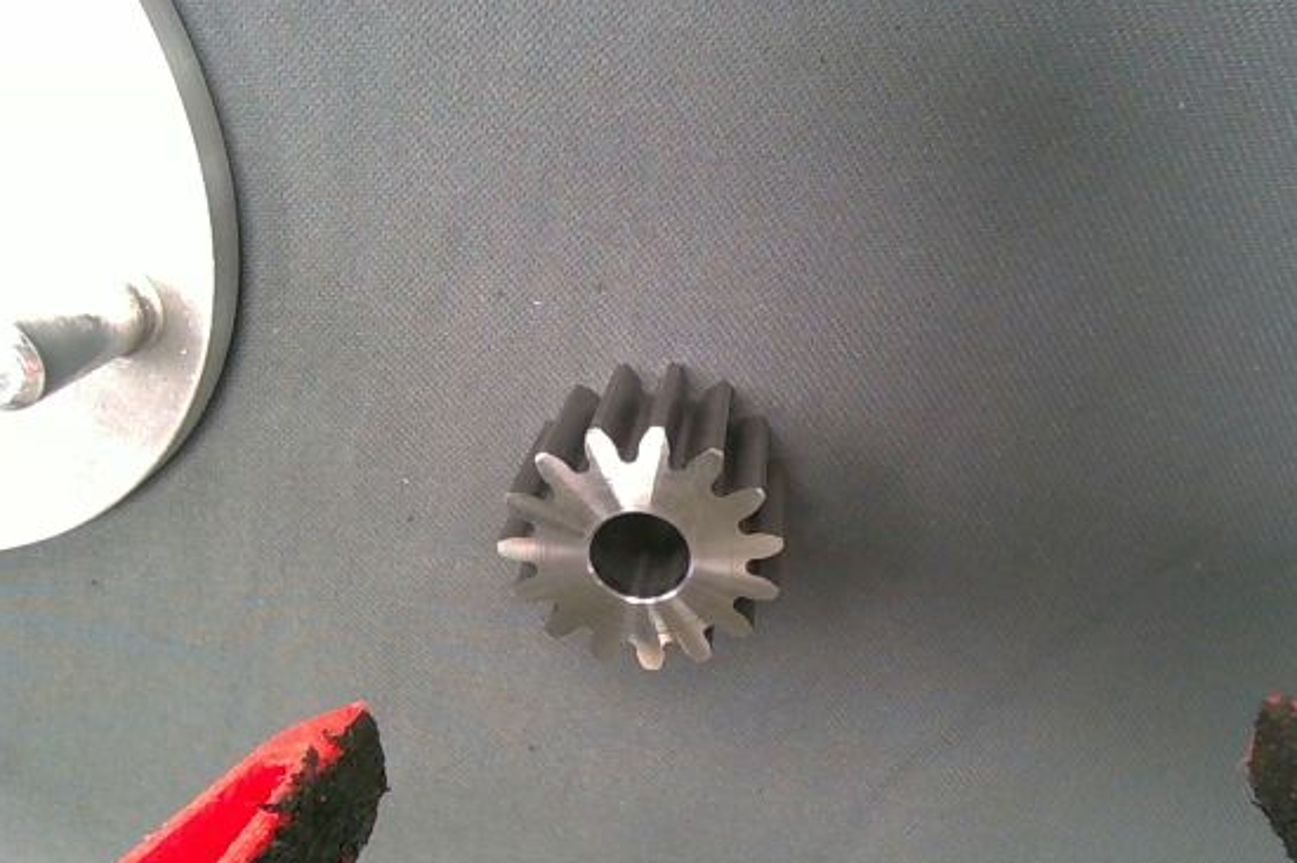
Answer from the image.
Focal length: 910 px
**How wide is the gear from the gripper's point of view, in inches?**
1.6

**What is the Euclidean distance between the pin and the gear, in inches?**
3.2

